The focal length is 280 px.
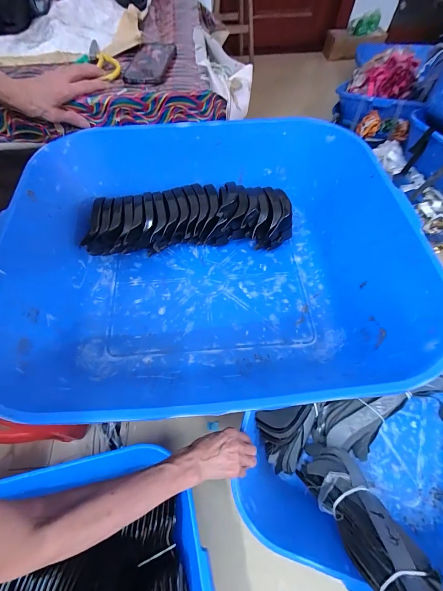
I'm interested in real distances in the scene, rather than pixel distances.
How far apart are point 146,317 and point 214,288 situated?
13.9 centimetres

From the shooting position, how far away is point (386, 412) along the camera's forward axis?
62.7cm

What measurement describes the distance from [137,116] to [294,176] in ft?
1.118

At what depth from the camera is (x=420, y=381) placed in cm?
29.8

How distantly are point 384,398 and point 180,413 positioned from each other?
21.20 inches

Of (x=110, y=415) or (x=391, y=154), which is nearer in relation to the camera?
(x=110, y=415)

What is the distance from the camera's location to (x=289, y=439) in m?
0.572

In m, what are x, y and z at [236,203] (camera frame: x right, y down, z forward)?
(0.026, -0.174, 0.521)

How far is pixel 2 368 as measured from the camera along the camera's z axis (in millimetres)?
325

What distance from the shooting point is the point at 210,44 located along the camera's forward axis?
67.6cm

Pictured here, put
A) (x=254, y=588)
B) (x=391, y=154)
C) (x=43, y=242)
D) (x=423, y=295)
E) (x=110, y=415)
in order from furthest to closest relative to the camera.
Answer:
(x=391, y=154)
(x=254, y=588)
(x=43, y=242)
(x=423, y=295)
(x=110, y=415)

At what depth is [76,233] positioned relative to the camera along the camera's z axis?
530 mm

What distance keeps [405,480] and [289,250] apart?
57.2cm

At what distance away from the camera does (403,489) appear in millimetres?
638

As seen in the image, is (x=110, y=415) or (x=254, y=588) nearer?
(x=110, y=415)

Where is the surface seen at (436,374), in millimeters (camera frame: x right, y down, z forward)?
(224, 82, 303)

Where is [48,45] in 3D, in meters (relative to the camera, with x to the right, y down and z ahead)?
(-0.389, -0.560, 0.592)

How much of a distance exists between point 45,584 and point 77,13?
1216 mm

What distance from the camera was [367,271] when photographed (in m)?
0.475

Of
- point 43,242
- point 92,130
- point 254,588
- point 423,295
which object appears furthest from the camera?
point 254,588

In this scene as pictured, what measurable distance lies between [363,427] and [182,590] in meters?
0.499

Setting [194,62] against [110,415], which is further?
[194,62]

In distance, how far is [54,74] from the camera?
48.3 cm
